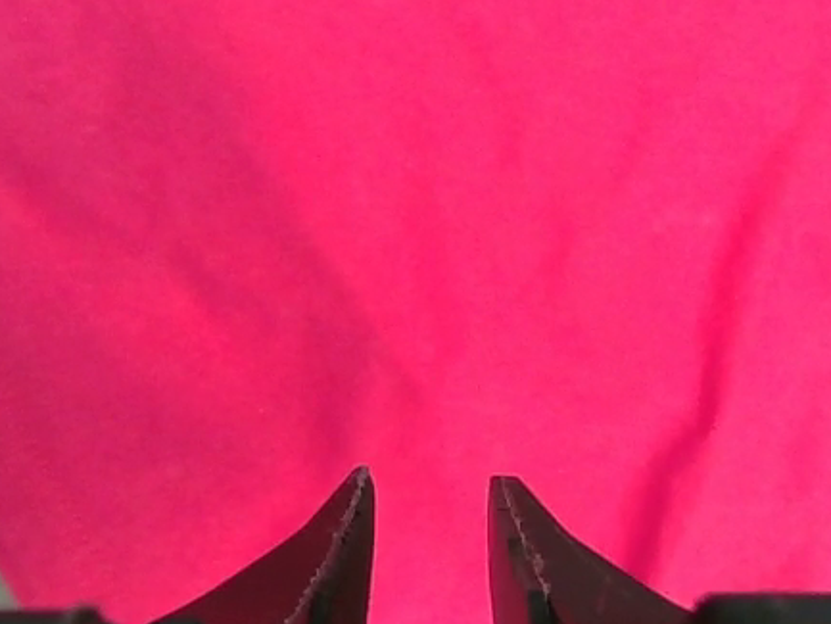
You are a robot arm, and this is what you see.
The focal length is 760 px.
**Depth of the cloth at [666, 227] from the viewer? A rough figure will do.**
Approximately 21 centimetres.

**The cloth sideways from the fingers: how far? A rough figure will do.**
Estimate: 6 centimetres to the right.

